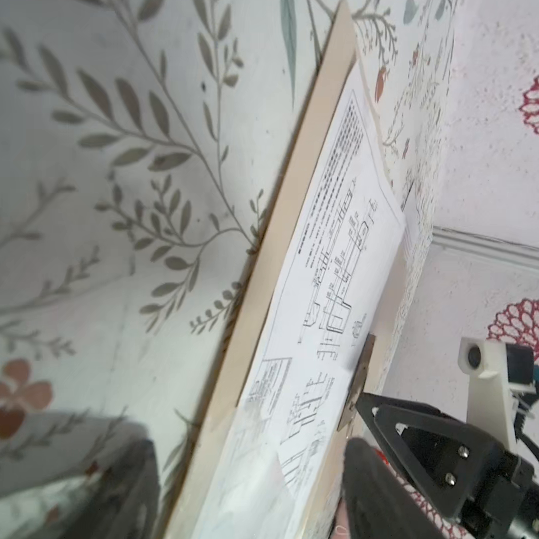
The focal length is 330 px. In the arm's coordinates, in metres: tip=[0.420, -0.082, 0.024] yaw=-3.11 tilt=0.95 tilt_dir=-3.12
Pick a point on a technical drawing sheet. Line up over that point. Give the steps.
Technical drawing sheet: pixel (347, 236)
Spot straight below the gripper: (186, 414)
Error right in the picture ≈ 0.132 m
Error up in the picture ≈ 0.013 m
Picture right, in the arm's axes = (cos(yaw), sin(yaw)) = (cos(-3.11), sin(-3.11)) = (-1.000, -0.032)
Picture up, in the arm's axes = (-sin(yaw), cos(yaw)) = (0.032, -1.000)
Move = error right × picture right + error up × picture up = 0.132 × (-1.000, -0.032) + 0.013 × (0.032, -1.000) = (-0.132, -0.017) m
Goal = tip + move = (0.420, -0.082) + (-0.132, -0.017) = (0.288, -0.099) m
Distance to move = √((-0.132)² + (-0.017)²) = 0.133 m
Lined up already (within 0.02 m)? 0.133 ≥ 0.02, so no
